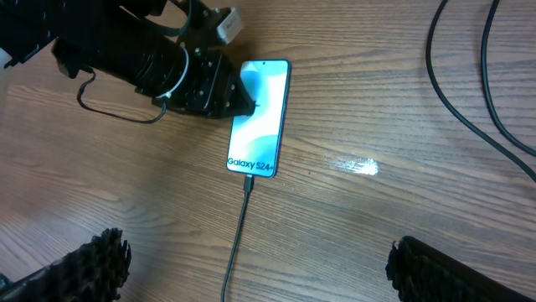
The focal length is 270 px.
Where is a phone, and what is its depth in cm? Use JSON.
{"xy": [265, 74], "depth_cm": 37.1}
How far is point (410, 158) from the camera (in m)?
0.300
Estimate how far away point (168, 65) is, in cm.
25.3
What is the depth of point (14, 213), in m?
0.612
